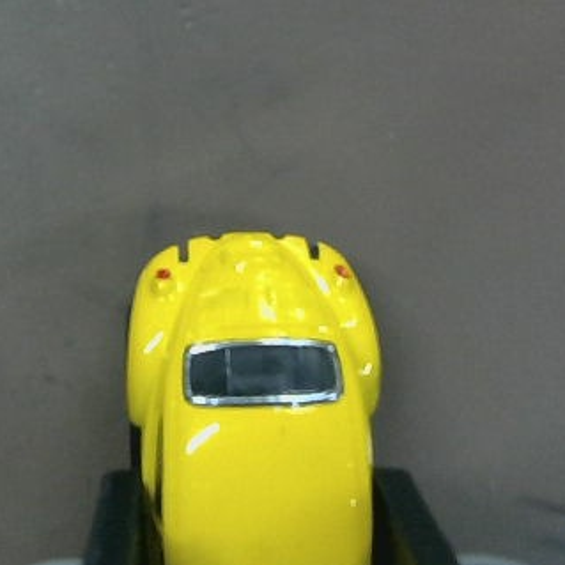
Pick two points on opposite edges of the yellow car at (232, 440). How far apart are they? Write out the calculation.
Real size: about 4.1 cm
Edges: (139, 440), (371, 440)
Size in the image = 371 - 139 = 232 px
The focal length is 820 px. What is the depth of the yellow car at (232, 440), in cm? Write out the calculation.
Depth = focal length * real size / size in the image = 820 * 4.1 / 232 = 14.5 cm
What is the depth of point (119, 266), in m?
0.168
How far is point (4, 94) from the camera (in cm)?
16.4
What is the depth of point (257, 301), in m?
0.145
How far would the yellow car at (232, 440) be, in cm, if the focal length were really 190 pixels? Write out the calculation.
Depth = focal length * real size / size in the image = 190 * 4.1 / 232 = 3.4 cm
